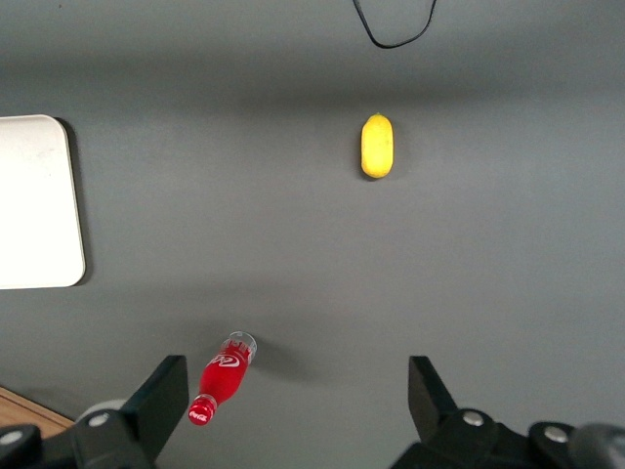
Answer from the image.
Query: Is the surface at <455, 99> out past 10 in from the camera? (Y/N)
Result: Y
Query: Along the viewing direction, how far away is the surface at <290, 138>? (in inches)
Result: 22.2 in
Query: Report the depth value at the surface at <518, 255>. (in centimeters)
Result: 57.6 cm
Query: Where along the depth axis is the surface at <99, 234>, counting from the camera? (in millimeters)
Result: 591 mm
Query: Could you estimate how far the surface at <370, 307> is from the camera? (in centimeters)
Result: 59.4 cm
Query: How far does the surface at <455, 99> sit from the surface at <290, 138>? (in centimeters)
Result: 24.0 cm
